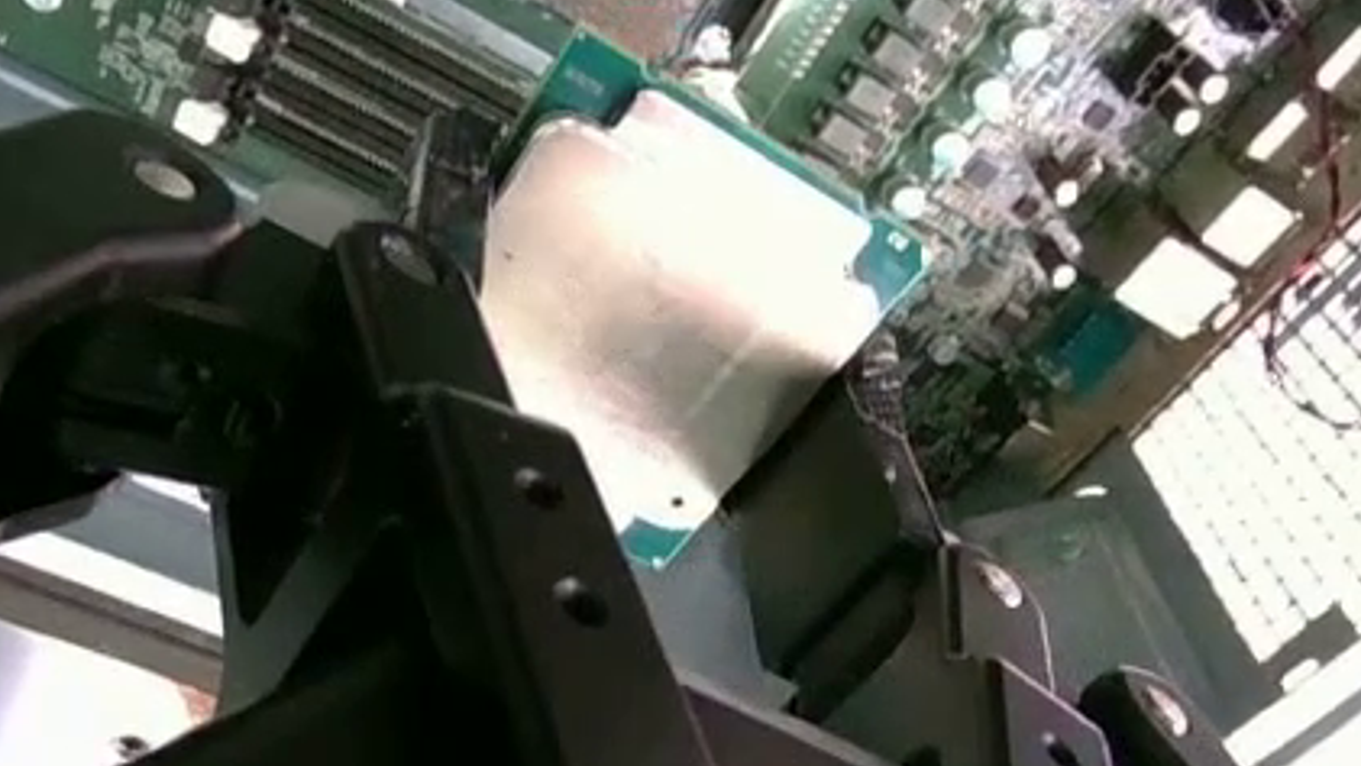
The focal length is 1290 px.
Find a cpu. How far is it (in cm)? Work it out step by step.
Location: (690, 324)
Endpoints: (512, 168), (792, 413)
Apparent size = sqrt((792 - 512)^2 + (413 - 168)^2) = 372 px
Real size: about 4.5 cm
Depth = focal length * real size / apparent size = 1290 * 4.5 / 372 = 15.6 cm
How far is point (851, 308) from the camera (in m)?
0.150
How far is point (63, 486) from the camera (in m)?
0.110
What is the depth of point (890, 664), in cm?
12.4
